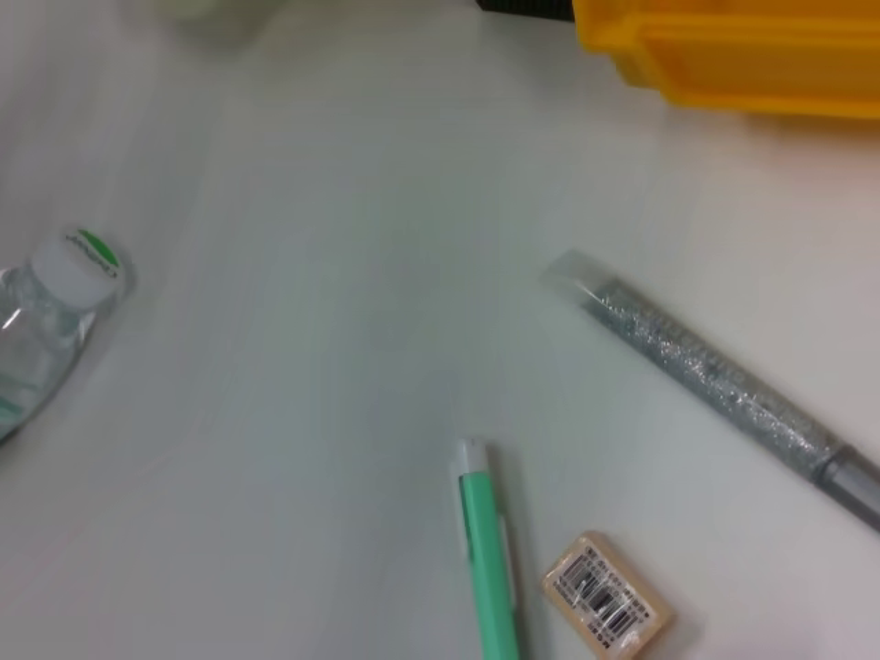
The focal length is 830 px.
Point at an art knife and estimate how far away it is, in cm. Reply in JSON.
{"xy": [488, 563], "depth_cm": 24.4}
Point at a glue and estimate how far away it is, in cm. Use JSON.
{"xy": [715, 377], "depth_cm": 22.7}
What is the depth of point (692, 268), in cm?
24.8
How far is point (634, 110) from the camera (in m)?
0.270
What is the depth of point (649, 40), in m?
0.207
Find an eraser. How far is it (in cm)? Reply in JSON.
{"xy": [605, 607], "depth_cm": 22.7}
